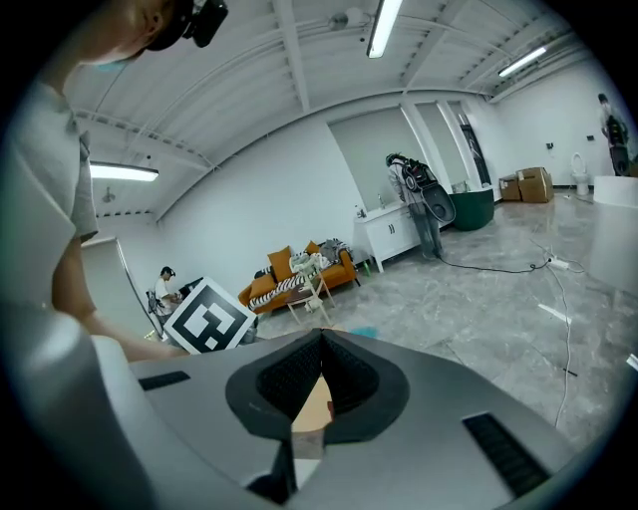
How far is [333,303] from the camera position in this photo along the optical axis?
1727 mm

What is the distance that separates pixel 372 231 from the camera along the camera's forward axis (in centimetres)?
192.3

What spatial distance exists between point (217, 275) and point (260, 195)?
174.9cm

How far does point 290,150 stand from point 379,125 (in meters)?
1.643

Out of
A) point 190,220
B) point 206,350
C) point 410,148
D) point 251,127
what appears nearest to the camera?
point 206,350

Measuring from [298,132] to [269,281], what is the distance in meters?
2.456

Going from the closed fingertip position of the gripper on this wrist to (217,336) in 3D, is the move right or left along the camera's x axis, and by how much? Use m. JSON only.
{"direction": "left", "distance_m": 0.084}

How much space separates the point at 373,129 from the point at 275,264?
285.7 centimetres

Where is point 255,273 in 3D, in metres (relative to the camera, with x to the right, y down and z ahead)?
(-1.205, 0.294, 2.566)

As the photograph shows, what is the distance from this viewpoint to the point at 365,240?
7.265 feet

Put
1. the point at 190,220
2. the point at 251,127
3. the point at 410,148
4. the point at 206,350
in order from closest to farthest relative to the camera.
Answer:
the point at 206,350
the point at 251,127
the point at 410,148
the point at 190,220

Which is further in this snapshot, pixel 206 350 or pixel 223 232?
pixel 223 232

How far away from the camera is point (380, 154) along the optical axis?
7.098 feet

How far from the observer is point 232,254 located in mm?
2504

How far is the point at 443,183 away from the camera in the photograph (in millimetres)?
2169

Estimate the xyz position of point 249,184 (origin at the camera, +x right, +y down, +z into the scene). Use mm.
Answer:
(-1231, -1224, 2252)

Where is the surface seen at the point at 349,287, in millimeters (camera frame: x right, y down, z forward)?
(371, 422, 2048)

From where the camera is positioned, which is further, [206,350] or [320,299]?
[320,299]

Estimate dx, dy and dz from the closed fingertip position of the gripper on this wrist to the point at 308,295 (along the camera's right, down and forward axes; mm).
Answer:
(-124, 302, 1258)

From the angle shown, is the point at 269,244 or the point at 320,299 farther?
the point at 269,244

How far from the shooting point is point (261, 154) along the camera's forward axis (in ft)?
7.024

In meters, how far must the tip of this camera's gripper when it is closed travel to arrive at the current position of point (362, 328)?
1.314

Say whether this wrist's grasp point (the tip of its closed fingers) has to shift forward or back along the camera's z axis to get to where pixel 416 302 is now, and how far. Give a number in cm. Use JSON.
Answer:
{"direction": "forward", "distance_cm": 110.2}

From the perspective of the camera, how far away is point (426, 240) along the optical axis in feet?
5.364

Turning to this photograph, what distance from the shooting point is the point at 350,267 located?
1.831 meters

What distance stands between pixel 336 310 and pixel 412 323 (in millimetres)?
842

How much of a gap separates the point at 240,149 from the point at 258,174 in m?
0.632
